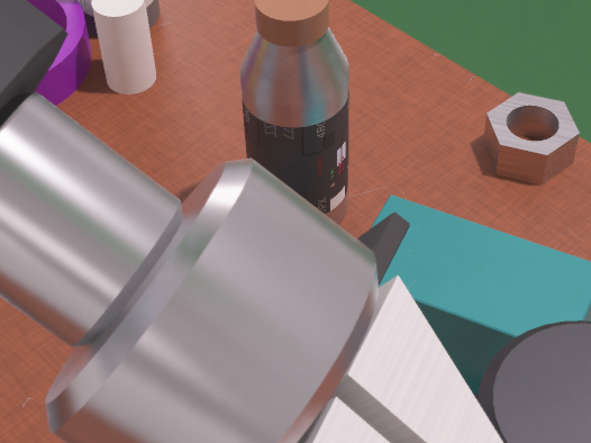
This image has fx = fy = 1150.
Operator: How distant is the surface at (17, 389) from the nut near (534, 124)?
Robot: about 28cm
Operator: Which one is deeper in the image, the bottle near (298, 93) or the nut near (534, 124)?
Robot: the nut
Operator: is the camera less than 60cm away from the surface at (1, 381)
Robot: yes
Operator: What's the depth to the surface at (278, 111)?
Robot: about 47cm
Operator: Quick one: the surface at (253, 108) nearer the lens than the cylinder near (124, 38)?
Robot: yes
Operator: What's the depth to the surface at (137, 340)?
Robot: about 24cm
